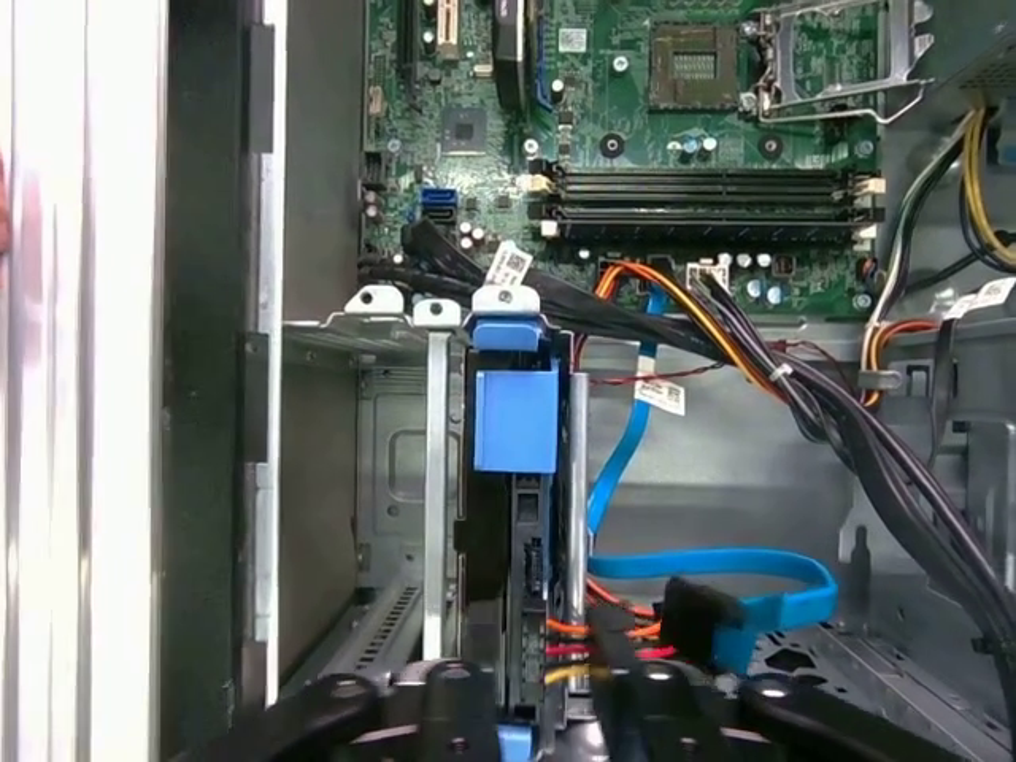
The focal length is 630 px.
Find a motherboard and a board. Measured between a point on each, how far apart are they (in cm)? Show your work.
Motherboard: pixel (594, 134), depth: about 30.1 cm
Board: pixel (594, 43), depth: about 30.2 cm
Gap across the image: about 4.4 cm
Depth gap = 30.2 - 30.1 = 0.1 cm
Distance = sqrt(gap across the image^2 + depth gap^2) = sqrt(4.4^2 + 0.1^2) = 4.4 cm
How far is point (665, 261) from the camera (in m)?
0.277
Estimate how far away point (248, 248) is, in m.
0.153
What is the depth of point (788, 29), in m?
0.291
